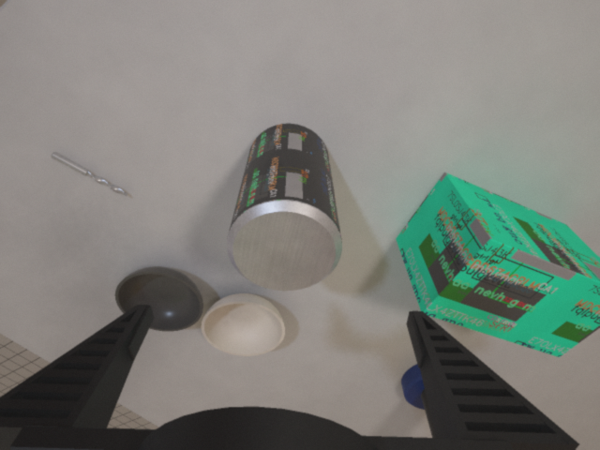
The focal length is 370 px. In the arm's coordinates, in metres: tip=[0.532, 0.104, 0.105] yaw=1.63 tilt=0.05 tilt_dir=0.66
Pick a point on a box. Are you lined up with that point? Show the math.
Box: pixel (501, 268)
Going straight down, the gripper lands at: (284, 215)
Error right in the picture ≈ 0.145 m
Error up in the picture ≈ -0.062 m
Picture right, in the arm's axes = (cos(yaw), sin(yaw)) = (cos(1.63), sin(1.63)) = (-0.059, 0.998)
Picture up, in the arm's axes = (-sin(yaw), cos(yaw)) = (-0.998, -0.059)
Move = error right × picture right + error up × picture up = 0.145 × (-0.059, 0.998) + (-0.062) × (-0.998, -0.059) = (0.053, 0.148) m
Target = tip + move = (0.532, 0.104) + (0.053, 0.148) = (0.585, 0.252) m
Length of the move = √(0.053² + 0.148²) = 0.157 m
Lined up (within 0.02 m)? 0.157 ≥ 0.02, so no
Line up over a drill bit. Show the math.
Drill bit: pixel (85, 172)
Going straight down, the gripper lands at: (284, 215)
Error right in the picture ≈ -0.170 m
Error up in the picture ≈ -0.036 m (measured parallel to the ground, though from here the point appears above the landing spot)
Picture right, in the arm's axes = (cos(yaw), sin(yaw)) = (cos(1.63), sin(1.63)) = (-0.059, 0.998)
Picture up, in the arm's axes = (-sin(yaw), cos(yaw)) = (-0.998, -0.059)
Move = error right × picture right + error up × picture up = -0.170 × (-0.059, 0.998) + (-0.036) × (-0.998, -0.059) = (0.046, -0.168) m
Target = tip + move = (0.532, 0.104) + (0.046, -0.168) = (0.578, -0.064) m
Length of the move = √(0.046² + (-0.168)²) = 0.174 m
Lined up to begin with (within 0.02 m)? 0.174 ≥ 0.02, so no
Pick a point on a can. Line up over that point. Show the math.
Can: pixel (286, 212)
Going straight down, the gripper lands at: (284, 215)
Error right in the picture ≈ 0.001 m
Error up in the picture ≈ 0.002 m
Picture right, in the arm's axes = (cos(yaw), sin(yaw)) = (cos(1.63), sin(1.63)) = (-0.059, 0.998)
Picture up, in the arm's axes = (-sin(yaw), cos(yaw)) = (-0.998, -0.059)
Move = error right × picture right + error up × picture up = 0.001 × (-0.059, 0.998) + 0.002 × (-0.998, -0.059) = (-0.002, 0.001) m
Target = tip + move = (0.532, 0.104) + (-0.002, 0.001) = (0.530, 0.105) m
Length of the move = √((-0.002)² + 0.001²) = 0.002 m
Lined up to begin with (within 0.02 m)? 0.002 < 0.02, so yes
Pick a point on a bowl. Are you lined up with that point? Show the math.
Bowl: pixel (162, 297)
Going straight down, the gripper lands at: (284, 215)
Error right in the picture ≈ -0.137 m
Error up in the picture ≈ -0.184 m
Picture right, in the arm's axes = (cos(yaw), sin(yaw)) = (cos(1.63), sin(1.63)) = (-0.059, 0.998)
Picture up, in the arm's axes = (-sin(yaw), cos(yaw)) = (-0.998, -0.059)
Move = error right × picture right + error up × picture up = -0.137 × (-0.059, 0.998) + (-0.184) × (-0.998, -0.059) = (0.192, -0.126) m
Target = tip + move = (0.532, 0.104) + (0.192, -0.126) = (0.724, -0.022) m
Length of the move = √(0.192² + (-0.126)²) = 0.230 m
Lined up (within 0.02 m)? 0.230 ≥ 0.02, so no
